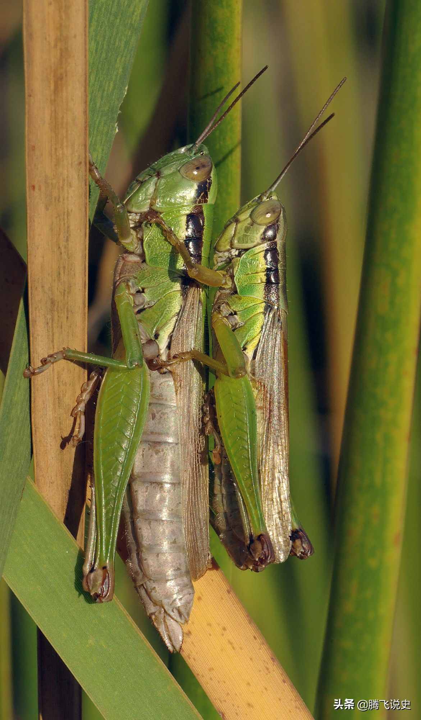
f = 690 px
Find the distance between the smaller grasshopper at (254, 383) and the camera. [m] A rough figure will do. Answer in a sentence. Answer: The camera is separated from the smaller grasshopper at (254, 383) by 0.05m.
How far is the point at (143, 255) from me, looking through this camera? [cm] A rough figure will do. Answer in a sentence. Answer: The distance between the lens and the point at (143, 255) is 5cm.
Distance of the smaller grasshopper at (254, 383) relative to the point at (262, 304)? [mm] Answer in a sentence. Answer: Going straight from the point at (262, 304) to the smaller grasshopper at (254, 383) covers 6mm.
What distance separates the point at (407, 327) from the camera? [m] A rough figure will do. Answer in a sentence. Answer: In camera coordinates, the point at (407, 327) has a depth of 0.04m.
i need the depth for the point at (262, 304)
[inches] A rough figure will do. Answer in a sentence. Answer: The point at (262, 304) appears at a camera distance of 2in.
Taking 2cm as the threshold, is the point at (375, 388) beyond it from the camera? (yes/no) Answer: Yes
